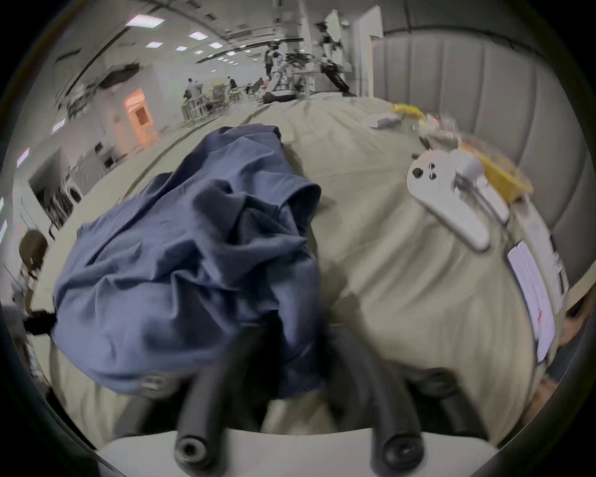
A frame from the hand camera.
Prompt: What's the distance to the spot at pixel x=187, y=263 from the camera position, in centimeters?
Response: About 11.1 cm

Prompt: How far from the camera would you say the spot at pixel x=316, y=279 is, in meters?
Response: About 0.100 m

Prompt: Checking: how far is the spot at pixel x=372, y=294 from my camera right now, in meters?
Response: About 0.111 m

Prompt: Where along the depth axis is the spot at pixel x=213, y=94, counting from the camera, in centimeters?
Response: About 394.2 cm

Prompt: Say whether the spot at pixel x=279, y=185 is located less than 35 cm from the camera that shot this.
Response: Yes

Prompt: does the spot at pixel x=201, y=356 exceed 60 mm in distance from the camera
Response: Yes

